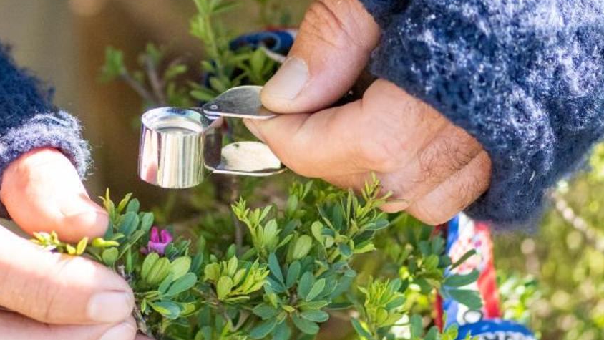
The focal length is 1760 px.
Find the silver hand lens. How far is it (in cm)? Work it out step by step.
Position in the image: (203, 141)
Edges: (137, 155), (275, 117)
Size in pixels = sqrt((275 - 137)^2 + (155 - 117)^2) = 143 px
Real size: about 4.0 cm
Depth = focal length * real size / size in pixels = 1760 * 4.0 / 143 = 49.2 cm
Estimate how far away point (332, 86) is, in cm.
49.0
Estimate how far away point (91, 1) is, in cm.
77.6
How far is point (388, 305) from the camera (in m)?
0.48
